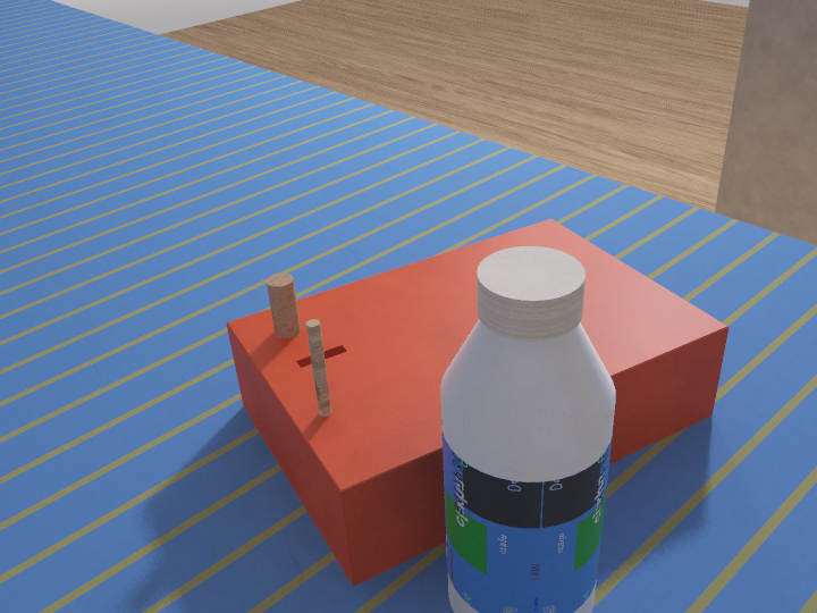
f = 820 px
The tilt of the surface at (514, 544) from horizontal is 90°.
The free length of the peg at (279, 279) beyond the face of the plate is 3 centimeters.
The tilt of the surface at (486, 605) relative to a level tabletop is 90°.
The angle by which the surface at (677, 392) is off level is 90°.
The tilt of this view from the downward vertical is 57°.
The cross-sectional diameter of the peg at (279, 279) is 1 centimeter.
